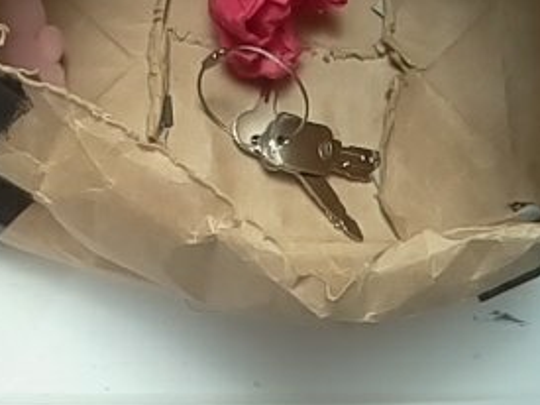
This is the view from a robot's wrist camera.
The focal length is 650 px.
Q: If I'm looking through this camera, how far away is the spot at pixel x=262, y=256? I need it in inches. Use a full sentence.
A: Measured from the camera, the spot at pixel x=262, y=256 is 6.1 inches away.
Q: What depth does the camera see the spot at pixel x=142, y=105 at? I need it in inches. Use a full sentence.
A: The spot at pixel x=142, y=105 lies at roughly 11.2 inches from the camera.
Q: The spot at pixel x=93, y=229 is how far from the camera? I need it in inches. Use a full sentence.
A: The distance from the camera to the spot at pixel x=93, y=229 comes out to 7.0 inches.
Q: What's the as-the-crow-flies distance from the spot at pixel x=484, y=158 to the spot at pixel x=258, y=366? I need it in inches. Use a full sentence.
A: The spot at pixel x=258, y=366 lies at a distance from the spot at pixel x=484, y=158 of about 5.2 inches.
